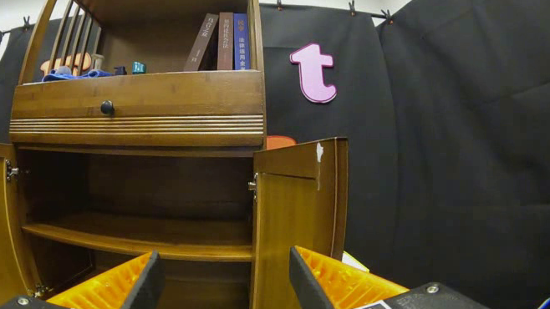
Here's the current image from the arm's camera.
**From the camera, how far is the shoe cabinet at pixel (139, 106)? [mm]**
452 millimetres

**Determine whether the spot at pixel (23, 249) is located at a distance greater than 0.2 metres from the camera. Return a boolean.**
true

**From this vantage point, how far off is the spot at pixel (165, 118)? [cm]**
45.9 centimetres

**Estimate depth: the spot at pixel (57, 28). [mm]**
839 millimetres

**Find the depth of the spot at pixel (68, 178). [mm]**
636 millimetres

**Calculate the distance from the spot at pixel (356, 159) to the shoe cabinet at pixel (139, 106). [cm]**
90.7 centimetres

